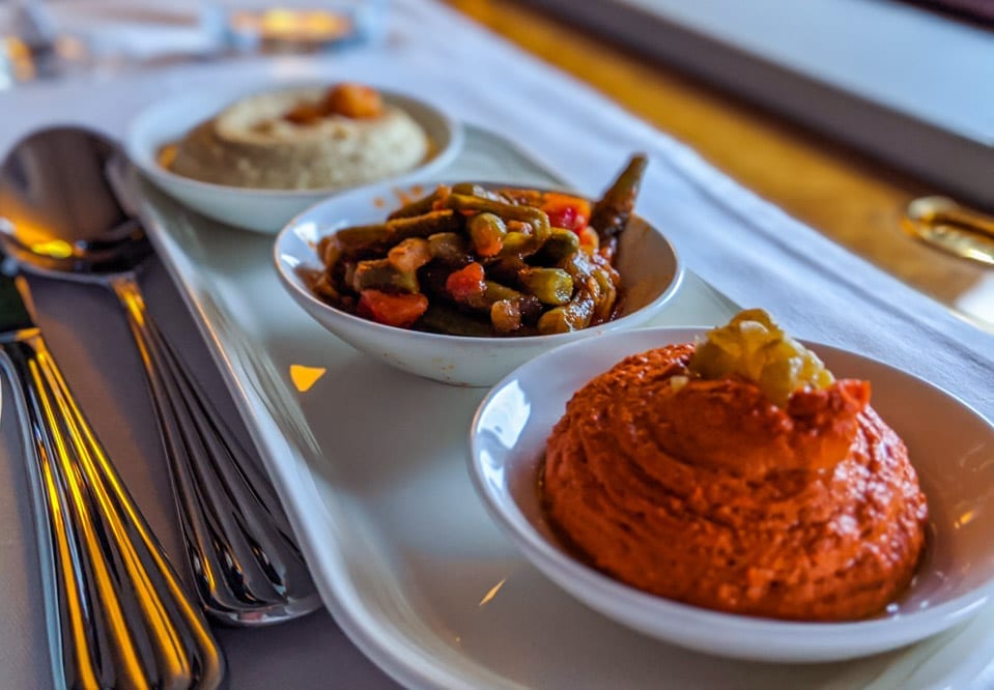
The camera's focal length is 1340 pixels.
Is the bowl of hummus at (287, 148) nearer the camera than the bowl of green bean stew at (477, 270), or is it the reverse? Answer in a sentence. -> When the bowl of hummus at (287, 148) and the bowl of green bean stew at (477, 270) are compared by distance to the camera, the closer is the bowl of green bean stew.
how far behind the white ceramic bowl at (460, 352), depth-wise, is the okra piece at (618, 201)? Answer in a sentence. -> The range offset of the okra piece at (618, 201) beyond the white ceramic bowl at (460, 352) is 5.1 centimetres.
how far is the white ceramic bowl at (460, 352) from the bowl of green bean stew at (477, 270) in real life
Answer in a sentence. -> The bowl of green bean stew at (477, 270) and the white ceramic bowl at (460, 352) are 2.2 centimetres apart.
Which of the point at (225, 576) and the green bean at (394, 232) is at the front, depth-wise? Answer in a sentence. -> From the camera's viewpoint, the closer of the point at (225, 576) and the green bean at (394, 232) is the point at (225, 576).
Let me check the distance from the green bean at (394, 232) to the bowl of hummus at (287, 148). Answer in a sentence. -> The green bean at (394, 232) and the bowl of hummus at (287, 148) sit about 8.7 centimetres from each other.
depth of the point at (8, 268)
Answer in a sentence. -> The z-distance from the camera to the point at (8, 268) is 36.4 centimetres.
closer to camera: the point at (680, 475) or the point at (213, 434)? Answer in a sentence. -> Checking the point at (680, 475) against the point at (213, 434), the one with less depth is the point at (680, 475).
